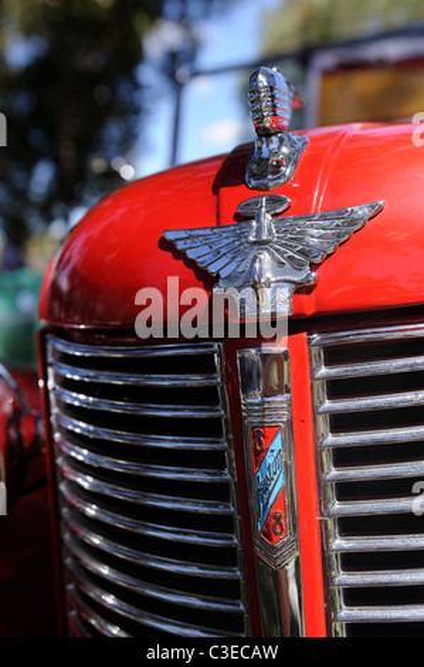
the blue and red badge seen at <268, 483> depth from viewpoint ... 695 mm
the radiator emblem badge seen at <268, 251> range from camera ... 691 mm
the blue and red badge seen at <268, 483> longest dimension ... 87 mm
